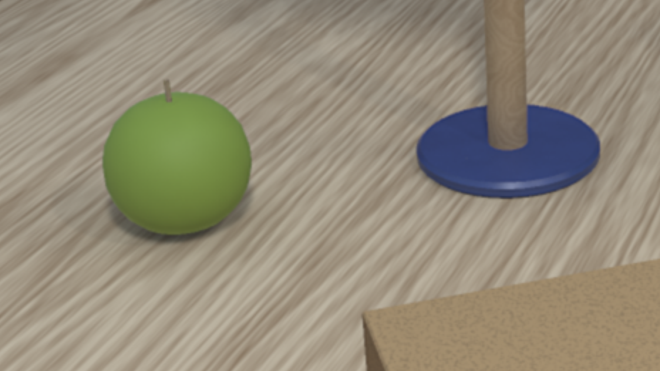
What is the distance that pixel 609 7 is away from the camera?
2.725 ft

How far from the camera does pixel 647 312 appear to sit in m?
0.446

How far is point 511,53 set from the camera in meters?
0.645

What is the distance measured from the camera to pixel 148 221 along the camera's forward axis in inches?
24.32

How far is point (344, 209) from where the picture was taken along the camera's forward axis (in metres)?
0.647

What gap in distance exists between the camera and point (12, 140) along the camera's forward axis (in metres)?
0.735

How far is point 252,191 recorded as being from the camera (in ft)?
2.194

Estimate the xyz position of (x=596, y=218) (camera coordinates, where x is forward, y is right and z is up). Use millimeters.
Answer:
(623, 113, -14)

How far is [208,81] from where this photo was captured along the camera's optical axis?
0.780 m

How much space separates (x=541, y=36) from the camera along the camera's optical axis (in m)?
0.802
